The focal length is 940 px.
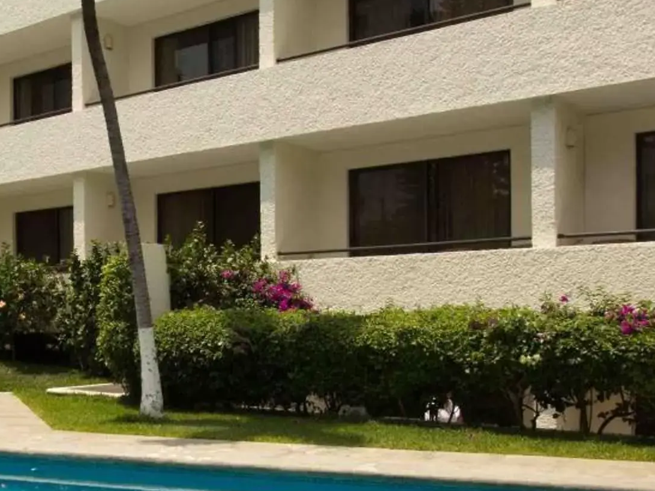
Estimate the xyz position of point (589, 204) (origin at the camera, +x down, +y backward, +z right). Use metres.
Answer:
(-0.55, -14.82, 3.67)

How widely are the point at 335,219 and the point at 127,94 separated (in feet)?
17.4

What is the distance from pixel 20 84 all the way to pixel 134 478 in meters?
14.2

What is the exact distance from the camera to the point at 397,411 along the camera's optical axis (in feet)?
41.9

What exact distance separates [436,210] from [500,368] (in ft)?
15.6

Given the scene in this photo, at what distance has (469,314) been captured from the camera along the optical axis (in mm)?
12192

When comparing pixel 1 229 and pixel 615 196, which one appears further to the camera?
pixel 1 229

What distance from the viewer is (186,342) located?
1322cm

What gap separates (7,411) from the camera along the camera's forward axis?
13.3 metres

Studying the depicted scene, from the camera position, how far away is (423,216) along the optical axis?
52.6ft

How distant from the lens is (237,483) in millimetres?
9277

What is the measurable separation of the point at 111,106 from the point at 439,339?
524 centimetres

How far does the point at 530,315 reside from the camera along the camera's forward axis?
38.5ft

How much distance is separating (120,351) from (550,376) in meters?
6.06

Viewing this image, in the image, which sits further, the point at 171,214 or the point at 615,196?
the point at 171,214

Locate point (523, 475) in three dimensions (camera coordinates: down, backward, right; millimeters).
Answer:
(2075, -8747, 1699)

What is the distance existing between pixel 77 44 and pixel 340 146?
226 inches

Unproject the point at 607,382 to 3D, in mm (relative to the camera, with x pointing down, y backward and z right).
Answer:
(1571, -11274, 3048)

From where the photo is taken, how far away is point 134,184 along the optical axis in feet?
62.9

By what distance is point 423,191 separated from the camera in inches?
634
